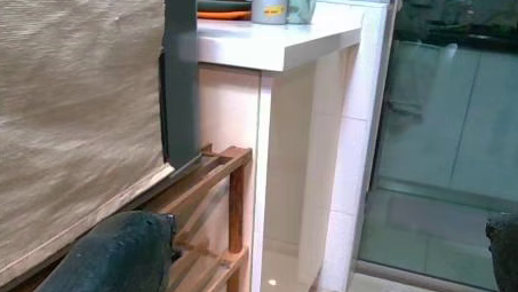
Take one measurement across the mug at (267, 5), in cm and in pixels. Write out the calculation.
Real size: about 7.5 cm
Edges: (252, 5), (287, 5)
Size in the image = 287 - 252 = 35 px
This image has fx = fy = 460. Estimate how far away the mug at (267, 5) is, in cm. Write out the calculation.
Depth = focal length * real size / size in the image = 460 * 7.5 / 35 = 98.6 cm
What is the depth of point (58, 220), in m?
0.372
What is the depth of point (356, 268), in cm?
140.2
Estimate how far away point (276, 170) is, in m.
0.768
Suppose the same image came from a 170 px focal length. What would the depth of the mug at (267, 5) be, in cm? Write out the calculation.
Depth = focal length * real size / size in the image = 170 * 7.5 / 35 = 36.4 cm
